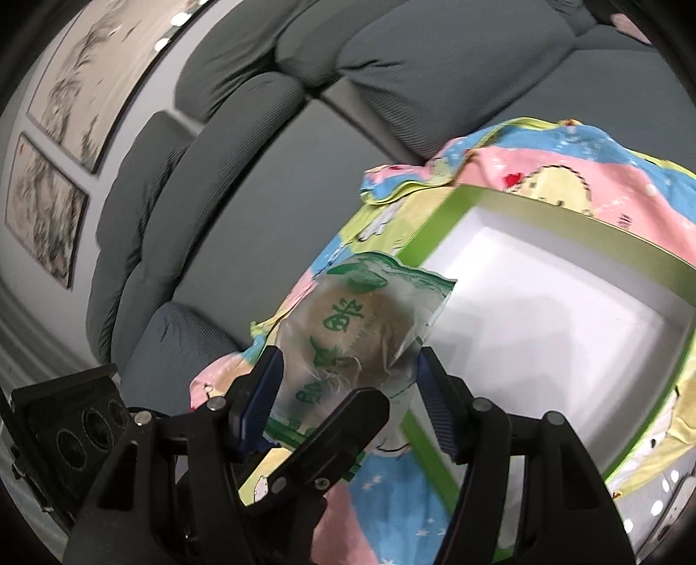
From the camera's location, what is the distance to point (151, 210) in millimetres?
638

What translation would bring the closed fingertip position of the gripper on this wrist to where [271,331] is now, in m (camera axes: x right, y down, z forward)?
(-0.233, 0.106, 0.625)

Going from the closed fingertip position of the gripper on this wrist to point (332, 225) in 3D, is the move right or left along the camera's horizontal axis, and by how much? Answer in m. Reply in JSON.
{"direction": "left", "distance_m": 0.047}

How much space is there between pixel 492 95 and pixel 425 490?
0.641 m

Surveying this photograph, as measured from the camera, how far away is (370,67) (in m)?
0.406

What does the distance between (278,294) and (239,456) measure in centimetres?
71.5

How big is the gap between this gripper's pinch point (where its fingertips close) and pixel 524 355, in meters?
0.155

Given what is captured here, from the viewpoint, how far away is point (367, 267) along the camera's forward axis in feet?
0.419

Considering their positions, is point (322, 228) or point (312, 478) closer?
point (312, 478)

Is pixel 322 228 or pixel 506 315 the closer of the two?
pixel 506 315

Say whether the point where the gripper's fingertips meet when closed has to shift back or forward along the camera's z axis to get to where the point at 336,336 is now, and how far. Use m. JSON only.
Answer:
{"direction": "back", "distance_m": 0.020}

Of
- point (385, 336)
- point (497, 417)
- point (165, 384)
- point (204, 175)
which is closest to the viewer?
point (497, 417)

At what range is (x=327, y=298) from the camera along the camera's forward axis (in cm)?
11.5

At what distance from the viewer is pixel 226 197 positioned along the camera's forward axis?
65.2 centimetres

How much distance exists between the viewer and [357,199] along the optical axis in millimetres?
658

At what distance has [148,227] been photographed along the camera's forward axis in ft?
2.101

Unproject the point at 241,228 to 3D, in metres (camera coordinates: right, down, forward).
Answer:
(-0.299, -0.151, 0.683)

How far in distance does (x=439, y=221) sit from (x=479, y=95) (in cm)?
36.2

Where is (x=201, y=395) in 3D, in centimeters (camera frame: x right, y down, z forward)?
(-40.7, 30.9, 60.3)

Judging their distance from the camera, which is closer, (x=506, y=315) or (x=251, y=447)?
(x=251, y=447)

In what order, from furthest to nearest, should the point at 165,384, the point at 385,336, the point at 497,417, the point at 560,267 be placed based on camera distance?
the point at 165,384 > the point at 560,267 > the point at 385,336 > the point at 497,417

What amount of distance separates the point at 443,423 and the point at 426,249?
235 millimetres

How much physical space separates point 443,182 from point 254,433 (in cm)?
48.4

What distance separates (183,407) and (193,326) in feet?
0.955

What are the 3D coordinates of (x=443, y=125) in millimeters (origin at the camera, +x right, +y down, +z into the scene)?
(184, -310, 437)

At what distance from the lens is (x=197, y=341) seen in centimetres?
65.4

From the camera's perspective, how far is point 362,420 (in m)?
0.081
